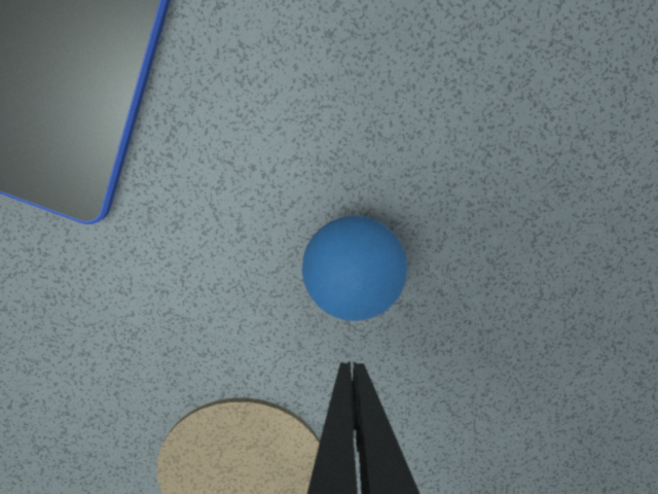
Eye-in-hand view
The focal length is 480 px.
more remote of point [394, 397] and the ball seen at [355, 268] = point [394, 397]
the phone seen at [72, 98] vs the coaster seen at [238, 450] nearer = phone
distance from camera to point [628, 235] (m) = 0.243
